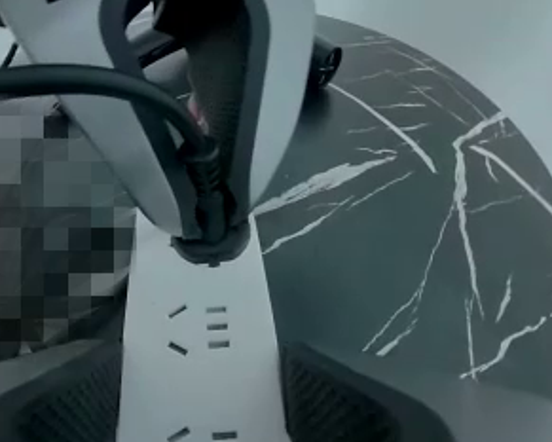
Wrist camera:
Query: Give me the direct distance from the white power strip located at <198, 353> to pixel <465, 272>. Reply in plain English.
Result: In the real scene, the white power strip located at <198, 353> and pixel <465, 272> are separated by 0.158 m, point to point.
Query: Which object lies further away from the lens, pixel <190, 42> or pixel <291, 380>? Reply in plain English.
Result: When pixel <190, 42> and pixel <291, 380> are compared by camera distance, the farther is pixel <190, 42>.
